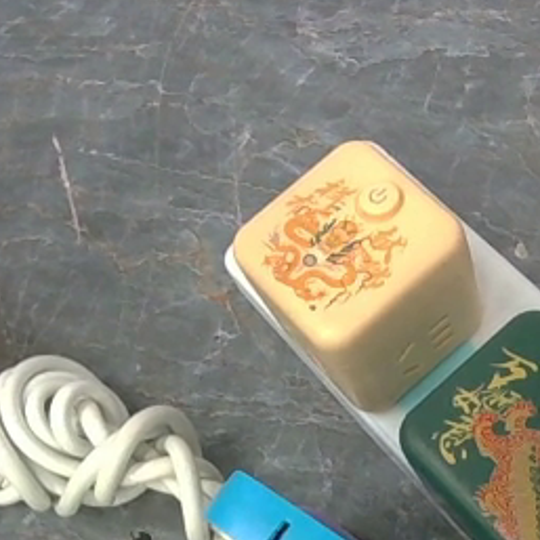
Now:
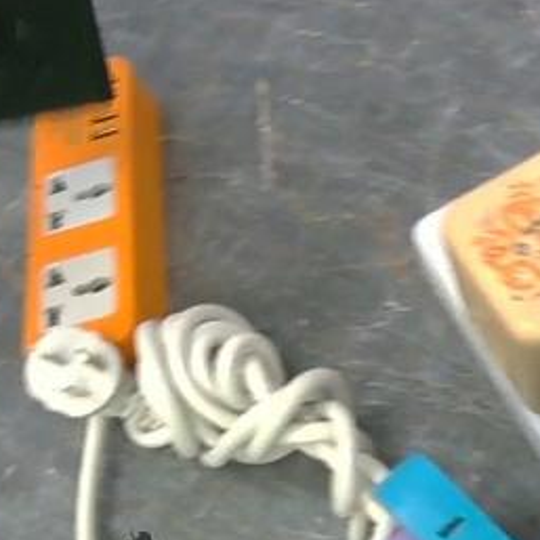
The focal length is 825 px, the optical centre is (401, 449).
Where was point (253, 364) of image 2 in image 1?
[88, 411]
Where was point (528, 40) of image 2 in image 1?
[306, 57]
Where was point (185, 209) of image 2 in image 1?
[0, 277]
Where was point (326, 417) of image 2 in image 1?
[165, 451]
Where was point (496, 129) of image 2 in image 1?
[291, 146]
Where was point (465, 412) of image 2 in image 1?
[308, 423]
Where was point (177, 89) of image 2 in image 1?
out of view
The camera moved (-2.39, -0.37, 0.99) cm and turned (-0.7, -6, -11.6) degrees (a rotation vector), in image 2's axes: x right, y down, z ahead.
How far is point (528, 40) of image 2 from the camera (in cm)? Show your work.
Match in image 1: (306, 57)
Lens distortion: small
Corrected for the turn = (306, 57) rotated by (0.7, 6, 11.6) degrees = (474, 43)
Parallax in x = 474 - 528 = -54 px
Pixels from centre = 474 - 401 = 73 px
Depth = (focal length · move right - pixels from centre · move ahead) / parallax = (825 · (-2.39) - 73 · 0.99) / (-54) = (-1971.75 - 72.27) / (-54) = -2044.02 / (-54) = 37.9 cm
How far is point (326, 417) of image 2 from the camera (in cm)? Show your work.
Match in image 1: (165, 451)
Lens distortion: small
Corrected for the turn = (165, 451) rotated by (0.7, 6, 11.6) degrees = (261, 403)
Parallax in x = 261 - 326 = -65 px
Pixels from centre = 261 - 401 = -140 px
Depth = (focal length · move right - pixels from centre · move ahead) / parallax = (825 · (-2.39) - (-140) · 0.99) / (-65) = (-1971.75 - (-138.6)) / (-65) = -1833.15 / (-65) = 28.2 cm
